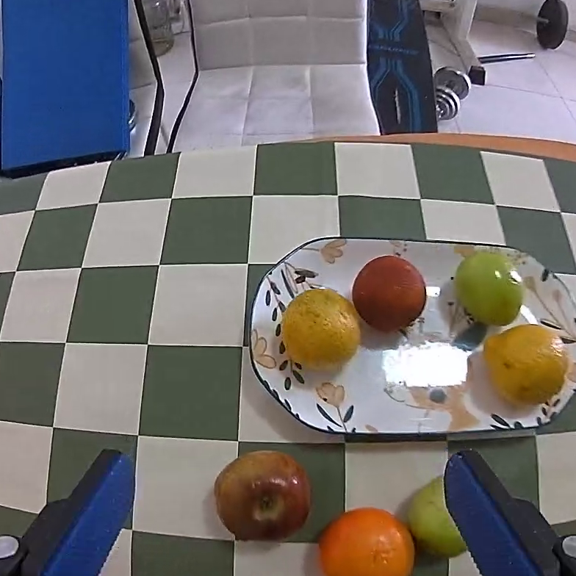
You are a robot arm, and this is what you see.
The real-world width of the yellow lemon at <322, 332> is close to 53 mm.
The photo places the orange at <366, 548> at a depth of 257 mm.
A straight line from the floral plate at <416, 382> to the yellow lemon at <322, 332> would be 94 mm long.
